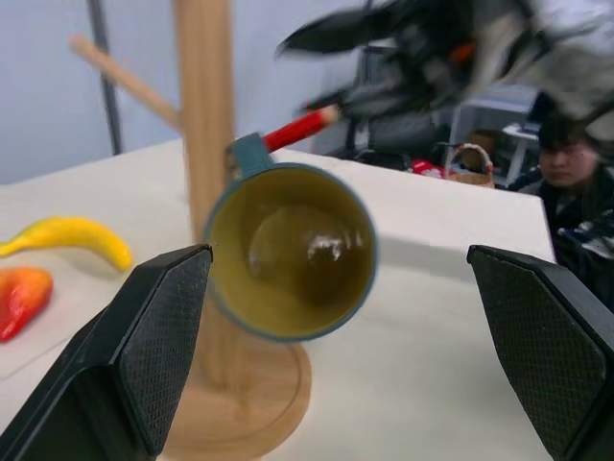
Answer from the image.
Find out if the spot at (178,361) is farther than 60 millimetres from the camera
Yes.

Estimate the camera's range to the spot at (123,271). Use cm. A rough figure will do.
Approximately 39 centimetres.

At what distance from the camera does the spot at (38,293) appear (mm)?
Approximately 329 millimetres.

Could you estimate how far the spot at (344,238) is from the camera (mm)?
Approximately 228 millimetres.

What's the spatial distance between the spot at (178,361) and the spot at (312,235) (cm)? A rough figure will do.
Approximately 16 centimetres.

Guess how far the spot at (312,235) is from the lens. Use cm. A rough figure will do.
Approximately 23 centimetres.

